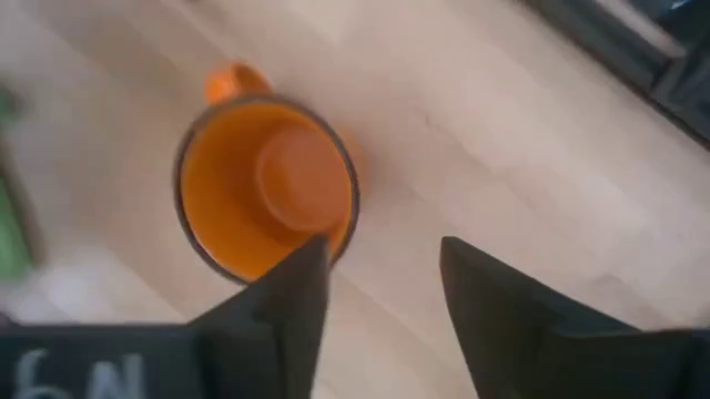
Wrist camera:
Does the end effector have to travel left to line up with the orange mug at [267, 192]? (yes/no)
Yes.
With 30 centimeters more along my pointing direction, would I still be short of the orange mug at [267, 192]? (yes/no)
No.
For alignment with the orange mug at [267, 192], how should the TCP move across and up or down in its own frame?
8.3 centimeters left, 4.4 centimeters down.
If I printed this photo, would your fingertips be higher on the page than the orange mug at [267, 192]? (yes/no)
No.
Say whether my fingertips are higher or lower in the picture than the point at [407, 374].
Higher.
